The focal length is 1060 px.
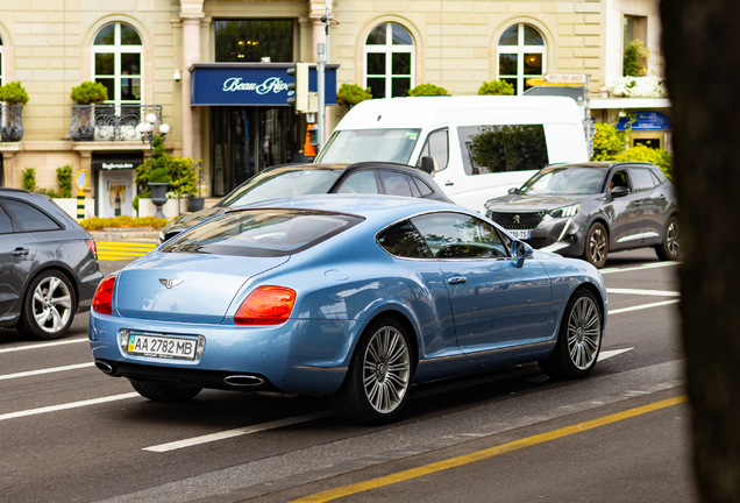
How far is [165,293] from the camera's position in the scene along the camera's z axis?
20.6 ft

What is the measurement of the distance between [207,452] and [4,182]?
104ft

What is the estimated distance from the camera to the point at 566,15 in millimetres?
38000

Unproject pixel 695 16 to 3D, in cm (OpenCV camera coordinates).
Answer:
(48, -35, 157)

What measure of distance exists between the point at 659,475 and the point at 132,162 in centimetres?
3240

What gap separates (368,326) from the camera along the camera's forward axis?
6.35m

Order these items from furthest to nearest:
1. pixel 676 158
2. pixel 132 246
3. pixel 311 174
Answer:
pixel 132 246 → pixel 311 174 → pixel 676 158

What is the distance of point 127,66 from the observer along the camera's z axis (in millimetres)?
36438

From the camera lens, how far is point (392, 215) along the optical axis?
277 inches

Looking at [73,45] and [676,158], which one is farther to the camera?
[73,45]

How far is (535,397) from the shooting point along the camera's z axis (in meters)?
7.46

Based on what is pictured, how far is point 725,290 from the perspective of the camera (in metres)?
1.59

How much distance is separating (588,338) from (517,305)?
1.03m

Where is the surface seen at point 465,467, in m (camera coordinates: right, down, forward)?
(0.50, 1.12, 5.46)

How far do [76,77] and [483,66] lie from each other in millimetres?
14112

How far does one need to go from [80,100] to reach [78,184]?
6.96m

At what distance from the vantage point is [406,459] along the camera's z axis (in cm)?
565

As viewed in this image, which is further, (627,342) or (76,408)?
(627,342)

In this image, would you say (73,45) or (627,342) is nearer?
(627,342)

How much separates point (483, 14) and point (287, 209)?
31.6 meters

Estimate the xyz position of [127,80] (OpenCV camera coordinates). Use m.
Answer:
(-8.38, -5.89, 36.50)

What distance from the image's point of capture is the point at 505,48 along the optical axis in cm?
3784

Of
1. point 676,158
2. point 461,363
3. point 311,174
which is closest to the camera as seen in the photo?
point 676,158
